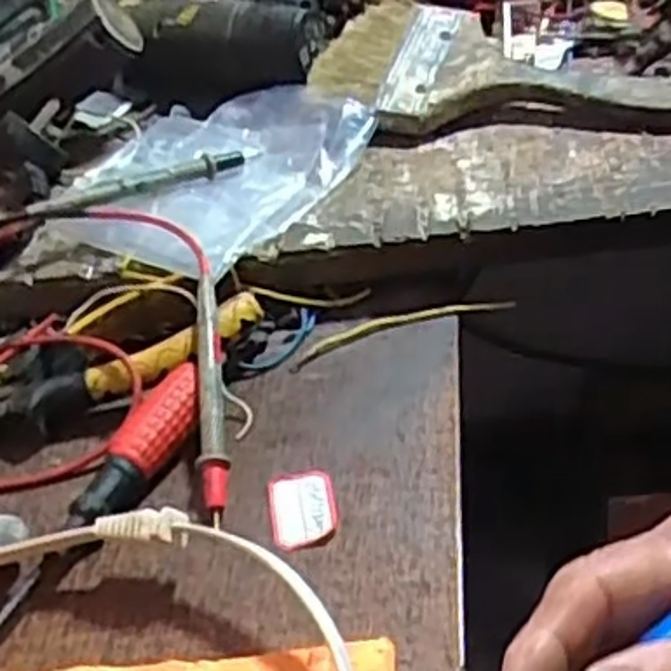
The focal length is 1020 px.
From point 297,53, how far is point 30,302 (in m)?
0.206

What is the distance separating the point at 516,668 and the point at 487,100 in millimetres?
375

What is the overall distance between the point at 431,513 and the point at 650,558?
0.131 meters

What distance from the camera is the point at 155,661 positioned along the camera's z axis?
34.4 centimetres

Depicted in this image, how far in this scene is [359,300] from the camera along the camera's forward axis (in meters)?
0.496

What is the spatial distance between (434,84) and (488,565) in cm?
76.6

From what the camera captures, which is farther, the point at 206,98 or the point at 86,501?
the point at 206,98

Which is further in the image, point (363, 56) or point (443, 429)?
point (363, 56)

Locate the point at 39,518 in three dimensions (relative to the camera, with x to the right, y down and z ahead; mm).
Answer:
(-116, 73, 414)

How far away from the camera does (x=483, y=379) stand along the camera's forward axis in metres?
1.291

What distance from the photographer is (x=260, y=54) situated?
59.2 cm

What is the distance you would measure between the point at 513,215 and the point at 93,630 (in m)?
0.259

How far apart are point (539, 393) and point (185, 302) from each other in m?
0.905

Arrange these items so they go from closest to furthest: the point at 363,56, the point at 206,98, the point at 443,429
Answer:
the point at 443,429
the point at 363,56
the point at 206,98

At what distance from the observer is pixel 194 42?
0.600 metres

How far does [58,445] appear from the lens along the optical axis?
0.444 meters

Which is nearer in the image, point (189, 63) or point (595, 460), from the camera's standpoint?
point (189, 63)

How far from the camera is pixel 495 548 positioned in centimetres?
120.4

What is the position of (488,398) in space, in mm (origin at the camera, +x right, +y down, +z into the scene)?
(197, 80, 1299)

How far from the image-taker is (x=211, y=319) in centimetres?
44.2

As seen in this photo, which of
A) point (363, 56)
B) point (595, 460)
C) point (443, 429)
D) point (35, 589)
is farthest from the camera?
point (595, 460)

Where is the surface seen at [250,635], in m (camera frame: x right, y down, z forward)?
(-0.029, 0.103, 0.351)

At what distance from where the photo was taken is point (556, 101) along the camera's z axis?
545 millimetres
